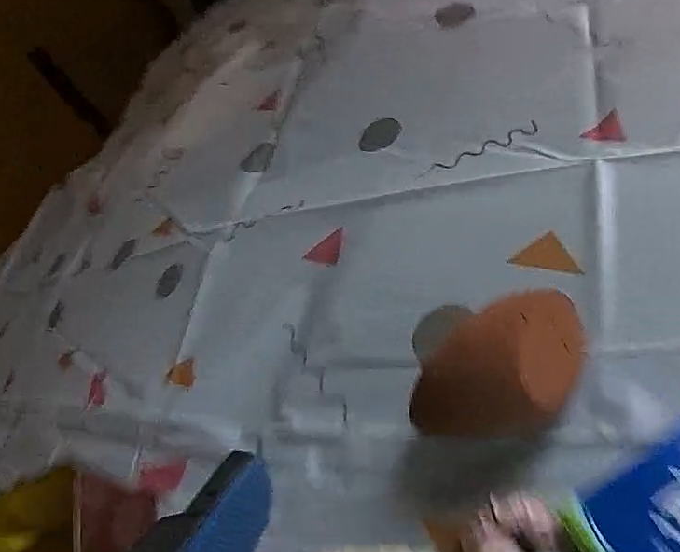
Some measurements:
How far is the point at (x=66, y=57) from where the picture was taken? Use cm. 111.3cm
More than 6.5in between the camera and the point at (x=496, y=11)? Yes
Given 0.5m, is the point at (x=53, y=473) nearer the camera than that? Yes
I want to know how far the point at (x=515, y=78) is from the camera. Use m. 0.338m
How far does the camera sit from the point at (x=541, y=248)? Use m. 0.249m
